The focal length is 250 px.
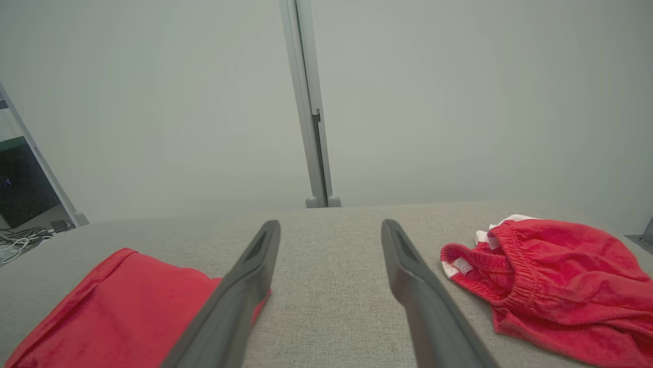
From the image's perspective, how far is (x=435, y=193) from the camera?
759mm

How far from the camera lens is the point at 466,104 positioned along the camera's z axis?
0.64 m

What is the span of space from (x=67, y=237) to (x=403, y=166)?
83.6 cm

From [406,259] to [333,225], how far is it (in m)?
0.33

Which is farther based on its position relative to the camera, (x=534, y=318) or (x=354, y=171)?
(x=354, y=171)

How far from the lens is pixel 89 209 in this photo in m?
0.99

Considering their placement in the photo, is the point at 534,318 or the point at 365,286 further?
the point at 365,286

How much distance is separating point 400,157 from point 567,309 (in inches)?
22.56

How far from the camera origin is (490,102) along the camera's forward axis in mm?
624

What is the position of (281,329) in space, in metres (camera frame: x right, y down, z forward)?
(-0.042, 0.122, 0.243)

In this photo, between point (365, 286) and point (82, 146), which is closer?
point (365, 286)

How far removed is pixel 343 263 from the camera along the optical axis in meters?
0.32

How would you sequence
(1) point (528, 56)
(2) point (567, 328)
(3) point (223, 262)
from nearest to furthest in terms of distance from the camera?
(2) point (567, 328) → (3) point (223, 262) → (1) point (528, 56)

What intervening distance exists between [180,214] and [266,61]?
63.2cm

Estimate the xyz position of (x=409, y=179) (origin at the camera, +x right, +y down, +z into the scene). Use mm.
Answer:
(254, -72, 749)

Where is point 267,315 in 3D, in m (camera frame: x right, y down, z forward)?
(-0.059, 0.116, 0.259)

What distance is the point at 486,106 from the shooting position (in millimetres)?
629

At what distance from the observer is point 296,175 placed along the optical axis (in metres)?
0.80

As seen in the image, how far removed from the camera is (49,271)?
1.289 ft

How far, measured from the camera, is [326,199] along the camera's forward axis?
0.85 meters

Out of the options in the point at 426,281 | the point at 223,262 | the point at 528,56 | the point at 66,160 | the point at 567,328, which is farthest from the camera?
the point at 66,160

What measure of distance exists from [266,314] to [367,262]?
0.436 ft

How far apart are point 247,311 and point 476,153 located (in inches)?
30.38
